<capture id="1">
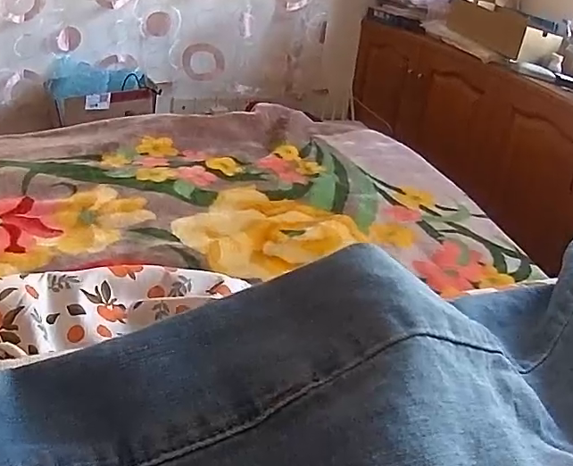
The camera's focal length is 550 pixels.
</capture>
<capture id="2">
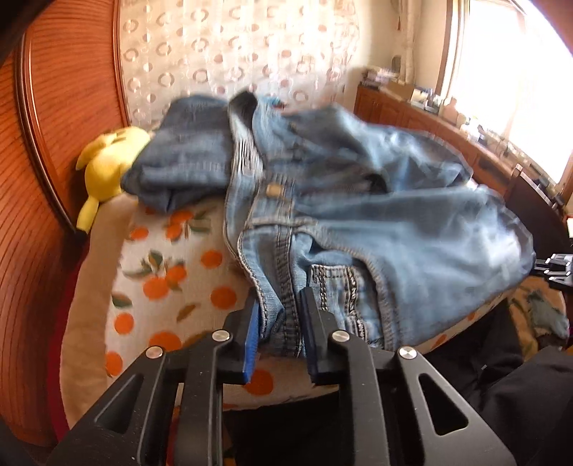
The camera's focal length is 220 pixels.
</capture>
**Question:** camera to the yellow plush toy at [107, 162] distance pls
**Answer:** about 1.5 ft

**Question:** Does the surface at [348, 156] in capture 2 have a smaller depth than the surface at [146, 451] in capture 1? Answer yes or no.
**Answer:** no

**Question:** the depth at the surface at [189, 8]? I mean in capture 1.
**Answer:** about 5.7 ft

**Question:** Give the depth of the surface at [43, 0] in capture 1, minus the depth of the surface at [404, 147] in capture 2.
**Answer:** 3.8 ft

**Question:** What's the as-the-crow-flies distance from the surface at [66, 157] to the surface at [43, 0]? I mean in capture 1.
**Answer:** about 2.9 ft

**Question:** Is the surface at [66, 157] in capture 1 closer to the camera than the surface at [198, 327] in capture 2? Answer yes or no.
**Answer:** no

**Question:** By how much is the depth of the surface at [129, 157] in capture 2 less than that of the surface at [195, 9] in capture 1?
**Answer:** 4.1 ft

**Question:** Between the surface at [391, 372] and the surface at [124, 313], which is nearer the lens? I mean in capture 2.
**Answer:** the surface at [391, 372]

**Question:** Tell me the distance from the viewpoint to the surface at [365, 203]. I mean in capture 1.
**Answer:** about 3.3 ft

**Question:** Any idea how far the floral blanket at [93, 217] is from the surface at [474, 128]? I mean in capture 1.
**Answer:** about 4.2 ft

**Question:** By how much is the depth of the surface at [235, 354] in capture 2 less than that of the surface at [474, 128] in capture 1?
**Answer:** 5.2 ft

